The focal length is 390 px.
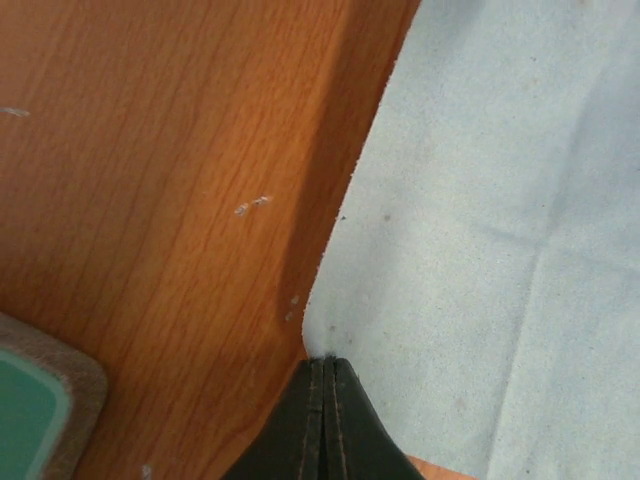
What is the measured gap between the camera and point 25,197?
0.107 m

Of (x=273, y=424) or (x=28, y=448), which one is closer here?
(x=273, y=424)

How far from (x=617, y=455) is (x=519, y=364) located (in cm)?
3.2

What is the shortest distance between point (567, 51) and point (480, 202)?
4.7 centimetres

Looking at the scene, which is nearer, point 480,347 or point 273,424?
point 273,424

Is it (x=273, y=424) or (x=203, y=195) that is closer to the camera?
(x=273, y=424)

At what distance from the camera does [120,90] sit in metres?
0.108

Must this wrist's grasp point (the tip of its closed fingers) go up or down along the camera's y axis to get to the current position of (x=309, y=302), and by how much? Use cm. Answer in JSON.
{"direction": "up", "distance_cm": 1.9}

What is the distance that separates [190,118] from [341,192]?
46mm

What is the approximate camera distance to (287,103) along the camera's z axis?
0.106 meters

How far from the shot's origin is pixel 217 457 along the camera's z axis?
101 millimetres

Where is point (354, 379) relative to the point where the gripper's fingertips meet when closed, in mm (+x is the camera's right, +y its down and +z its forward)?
(6, -7, -15)

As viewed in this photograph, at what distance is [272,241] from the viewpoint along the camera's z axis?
0.104 metres

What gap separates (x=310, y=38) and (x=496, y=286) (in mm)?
82

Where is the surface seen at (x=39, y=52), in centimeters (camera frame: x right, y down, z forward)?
(-7.8, -5.3, 10.9)

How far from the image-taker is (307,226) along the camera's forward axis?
0.103m

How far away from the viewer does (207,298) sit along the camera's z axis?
103mm

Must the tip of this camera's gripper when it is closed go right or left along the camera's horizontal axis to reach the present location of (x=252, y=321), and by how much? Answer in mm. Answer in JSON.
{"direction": "left", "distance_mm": 18}

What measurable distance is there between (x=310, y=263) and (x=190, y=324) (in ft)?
0.117

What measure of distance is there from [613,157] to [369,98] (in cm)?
6.5

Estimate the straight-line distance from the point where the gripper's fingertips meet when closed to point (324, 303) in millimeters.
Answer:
20

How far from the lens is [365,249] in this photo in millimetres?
100

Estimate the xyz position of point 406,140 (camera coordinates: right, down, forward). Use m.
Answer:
(0.023, -0.026, 0.102)

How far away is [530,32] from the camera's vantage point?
0.103 metres

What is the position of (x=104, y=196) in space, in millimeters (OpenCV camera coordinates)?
(-58, -12, 106)
